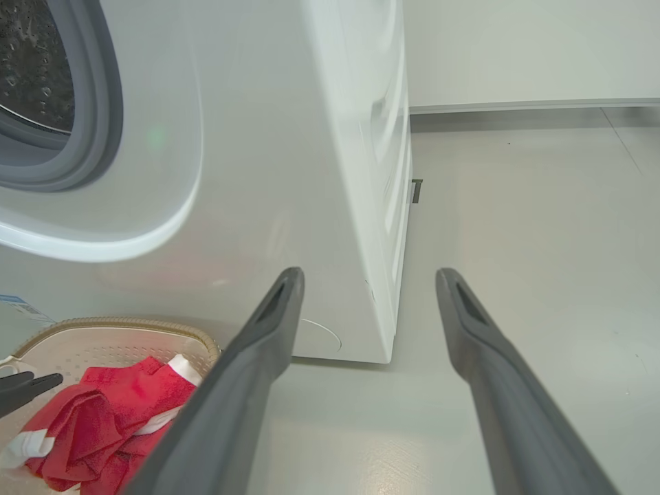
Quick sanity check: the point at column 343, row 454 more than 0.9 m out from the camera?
No.
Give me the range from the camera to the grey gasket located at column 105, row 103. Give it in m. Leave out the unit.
0.25
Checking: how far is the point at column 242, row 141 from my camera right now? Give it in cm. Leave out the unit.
23
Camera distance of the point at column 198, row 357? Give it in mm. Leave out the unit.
388
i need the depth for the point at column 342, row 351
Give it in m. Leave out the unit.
0.42
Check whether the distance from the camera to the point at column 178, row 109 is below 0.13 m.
No.
